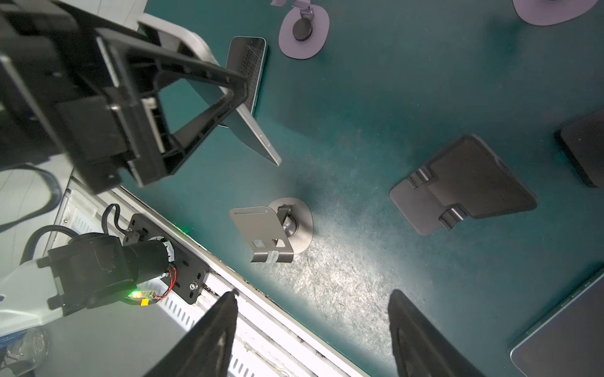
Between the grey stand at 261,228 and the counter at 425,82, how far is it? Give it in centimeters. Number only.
28.0
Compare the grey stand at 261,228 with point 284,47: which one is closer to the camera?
grey stand at 261,228
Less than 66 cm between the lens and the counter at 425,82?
yes
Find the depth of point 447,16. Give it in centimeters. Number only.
28.4
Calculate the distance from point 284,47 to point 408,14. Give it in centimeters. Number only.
18.8
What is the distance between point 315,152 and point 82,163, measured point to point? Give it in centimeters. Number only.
25.7
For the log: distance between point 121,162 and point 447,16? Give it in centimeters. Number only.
38.4
